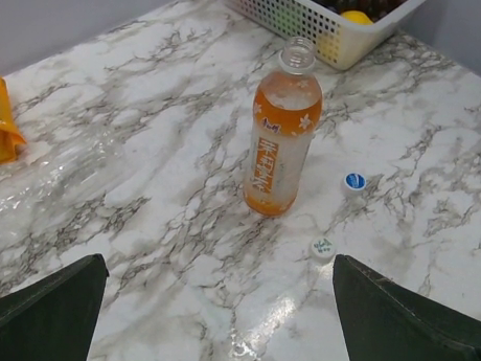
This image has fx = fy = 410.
Question: If this image were projected onto a thin screen and watched from in front of the screen, would the orange bottle located at [280, 136] appear to the left or right of the blue cap located at [354, 181]?
Options: right | left
Answer: left

Question: Suppose an object were set at the exact midpoint of the blue cap located at [354, 181] and the orange bottle located at [280, 136]. Would it show up right of the blue cap located at [354, 181] in the image?
Options: no | yes
Answer: no

